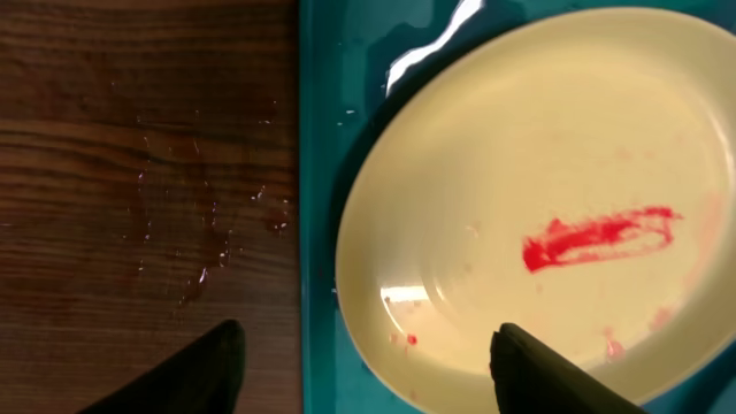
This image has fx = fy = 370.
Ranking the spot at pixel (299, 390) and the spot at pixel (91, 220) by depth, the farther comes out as the spot at pixel (299, 390).
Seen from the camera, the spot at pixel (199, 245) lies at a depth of 6.4 inches.
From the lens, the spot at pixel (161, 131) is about 5.7 inches away.
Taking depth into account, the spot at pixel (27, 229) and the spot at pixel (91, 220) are 1.1 inches apart.
